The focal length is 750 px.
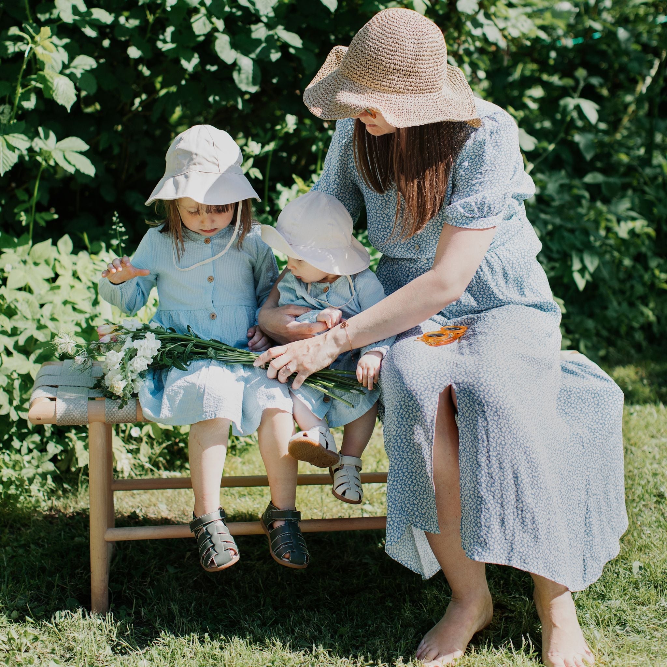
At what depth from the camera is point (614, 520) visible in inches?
80.7

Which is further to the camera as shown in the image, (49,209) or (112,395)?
(49,209)

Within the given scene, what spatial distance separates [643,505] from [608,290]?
6.27ft

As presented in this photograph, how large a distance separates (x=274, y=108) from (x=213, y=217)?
156 cm

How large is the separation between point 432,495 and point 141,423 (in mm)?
1502

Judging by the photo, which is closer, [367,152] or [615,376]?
[367,152]

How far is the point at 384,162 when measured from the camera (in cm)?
219

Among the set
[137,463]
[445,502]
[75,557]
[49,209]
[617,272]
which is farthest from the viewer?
[617,272]

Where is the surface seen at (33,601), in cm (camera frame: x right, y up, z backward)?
(-89, -79, -222)

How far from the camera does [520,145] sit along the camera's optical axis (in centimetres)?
368

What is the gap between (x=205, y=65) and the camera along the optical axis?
10.9 feet

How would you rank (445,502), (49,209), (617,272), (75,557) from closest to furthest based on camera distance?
1. (445,502)
2. (75,557)
3. (49,209)
4. (617,272)

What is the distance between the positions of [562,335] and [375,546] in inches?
89.8

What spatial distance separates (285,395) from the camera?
6.73ft

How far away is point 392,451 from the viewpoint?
192cm

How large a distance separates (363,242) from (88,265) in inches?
47.6

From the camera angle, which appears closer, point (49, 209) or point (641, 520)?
point (641, 520)

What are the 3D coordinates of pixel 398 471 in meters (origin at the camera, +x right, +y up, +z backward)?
(0.17, -0.35, -1.91)

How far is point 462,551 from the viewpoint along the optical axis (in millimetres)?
1953

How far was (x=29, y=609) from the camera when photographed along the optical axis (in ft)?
7.04

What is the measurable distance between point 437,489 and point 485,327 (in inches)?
18.3

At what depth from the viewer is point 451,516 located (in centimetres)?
192

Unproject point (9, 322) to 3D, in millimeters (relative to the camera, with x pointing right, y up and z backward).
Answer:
(-1178, 38, -2723)
